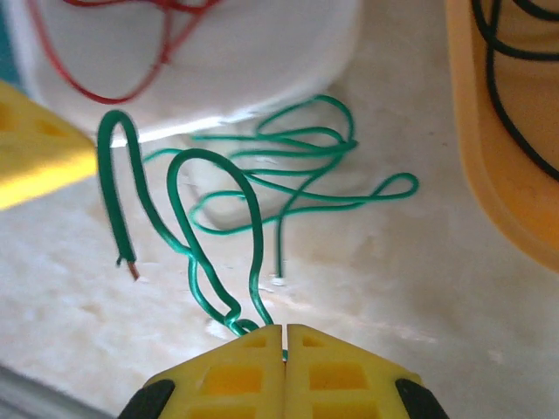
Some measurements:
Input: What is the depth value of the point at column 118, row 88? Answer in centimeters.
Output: The point at column 118, row 88 sits about 20 cm away.
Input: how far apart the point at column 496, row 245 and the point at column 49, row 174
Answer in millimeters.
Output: Straight line: 182 mm.
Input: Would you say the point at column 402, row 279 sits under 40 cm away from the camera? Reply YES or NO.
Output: YES
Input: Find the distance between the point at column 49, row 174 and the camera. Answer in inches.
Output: Somewhere near 4 in.
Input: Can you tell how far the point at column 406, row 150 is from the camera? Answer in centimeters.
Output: Around 17 cm.
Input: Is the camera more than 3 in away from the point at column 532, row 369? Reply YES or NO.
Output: YES
